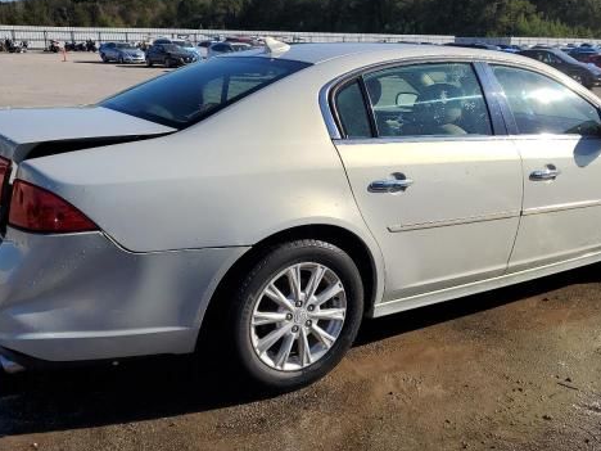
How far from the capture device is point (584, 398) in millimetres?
3379

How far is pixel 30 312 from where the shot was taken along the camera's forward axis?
2819 millimetres

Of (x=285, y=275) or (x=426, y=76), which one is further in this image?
(x=426, y=76)

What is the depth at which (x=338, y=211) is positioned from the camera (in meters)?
3.27

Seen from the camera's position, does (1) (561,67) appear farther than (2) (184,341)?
Yes

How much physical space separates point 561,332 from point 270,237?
2094mm

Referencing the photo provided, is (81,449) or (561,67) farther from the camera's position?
(561,67)

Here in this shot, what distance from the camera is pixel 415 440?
3.02 metres

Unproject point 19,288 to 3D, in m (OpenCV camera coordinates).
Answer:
(-1.10, 0.25, 2.81)

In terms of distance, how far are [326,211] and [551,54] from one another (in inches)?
1064

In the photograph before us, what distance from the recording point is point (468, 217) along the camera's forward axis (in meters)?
3.74

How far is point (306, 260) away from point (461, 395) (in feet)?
3.42

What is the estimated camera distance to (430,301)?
3.82m

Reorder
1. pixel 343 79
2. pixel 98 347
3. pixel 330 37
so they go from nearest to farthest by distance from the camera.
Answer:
pixel 98 347
pixel 343 79
pixel 330 37

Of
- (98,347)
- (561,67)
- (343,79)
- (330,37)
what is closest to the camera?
(98,347)

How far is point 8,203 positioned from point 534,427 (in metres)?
2.48

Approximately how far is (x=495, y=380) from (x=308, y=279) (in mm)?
1134

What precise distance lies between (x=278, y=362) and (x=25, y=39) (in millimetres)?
77244

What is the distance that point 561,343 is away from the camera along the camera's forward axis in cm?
400

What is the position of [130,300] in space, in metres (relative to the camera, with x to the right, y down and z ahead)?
(-0.69, 0.30, 2.89)

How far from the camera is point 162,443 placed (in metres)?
2.99

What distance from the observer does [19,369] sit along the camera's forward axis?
122 inches

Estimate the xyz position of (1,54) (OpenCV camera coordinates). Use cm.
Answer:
(-2502, -1435, 6034)
